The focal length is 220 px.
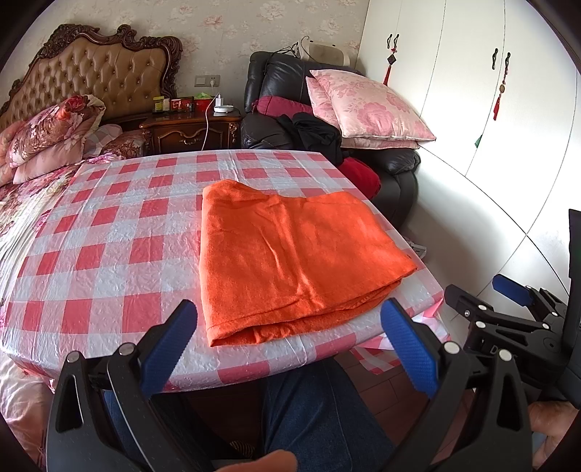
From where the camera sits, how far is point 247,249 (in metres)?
0.304

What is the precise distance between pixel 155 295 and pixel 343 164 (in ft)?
2.520

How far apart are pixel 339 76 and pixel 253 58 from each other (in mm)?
613

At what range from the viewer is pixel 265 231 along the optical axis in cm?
33.7

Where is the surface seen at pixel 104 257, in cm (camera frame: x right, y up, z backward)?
(-29.6, -2.8, -26.8)

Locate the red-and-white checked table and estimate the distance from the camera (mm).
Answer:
[109,254], 274 mm

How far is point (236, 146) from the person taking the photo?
118.2 cm

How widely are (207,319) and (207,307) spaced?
1.5cm

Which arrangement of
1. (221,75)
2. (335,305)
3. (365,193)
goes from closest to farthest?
(335,305) → (365,193) → (221,75)

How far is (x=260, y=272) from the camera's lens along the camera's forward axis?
28.1 cm

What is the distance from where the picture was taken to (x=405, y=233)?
1.188 meters

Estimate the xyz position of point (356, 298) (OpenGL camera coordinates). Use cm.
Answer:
(8.4, -7.3, -26.3)

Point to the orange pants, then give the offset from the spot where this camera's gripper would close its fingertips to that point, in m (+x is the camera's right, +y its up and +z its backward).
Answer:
(293,254), offset (0.007, 0.014, -0.185)

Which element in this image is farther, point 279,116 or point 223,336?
point 279,116

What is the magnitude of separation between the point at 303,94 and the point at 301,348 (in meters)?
1.286

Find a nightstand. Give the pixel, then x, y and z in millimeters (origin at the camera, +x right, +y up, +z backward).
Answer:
(188, 126), at (-542, 609, -1011)

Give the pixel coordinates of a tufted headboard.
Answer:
(93, 72)

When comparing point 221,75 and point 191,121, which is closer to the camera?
point 191,121

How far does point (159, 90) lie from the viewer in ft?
3.484

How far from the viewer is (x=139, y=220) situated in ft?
1.123

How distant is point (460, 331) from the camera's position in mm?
816
